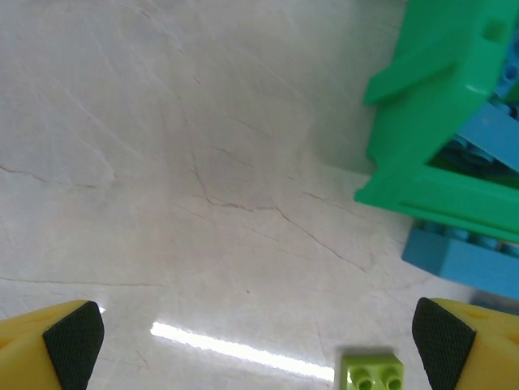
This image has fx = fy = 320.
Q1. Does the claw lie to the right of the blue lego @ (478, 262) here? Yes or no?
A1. No.

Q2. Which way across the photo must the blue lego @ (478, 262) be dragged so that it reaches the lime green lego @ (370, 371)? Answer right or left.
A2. Left.

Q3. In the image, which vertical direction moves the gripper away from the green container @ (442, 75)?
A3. Down.

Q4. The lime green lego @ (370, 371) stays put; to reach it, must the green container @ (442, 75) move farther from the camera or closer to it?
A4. Farther.

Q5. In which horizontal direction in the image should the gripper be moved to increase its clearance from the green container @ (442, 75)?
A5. Left.

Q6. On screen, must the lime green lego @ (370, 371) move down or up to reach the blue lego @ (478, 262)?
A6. Up.

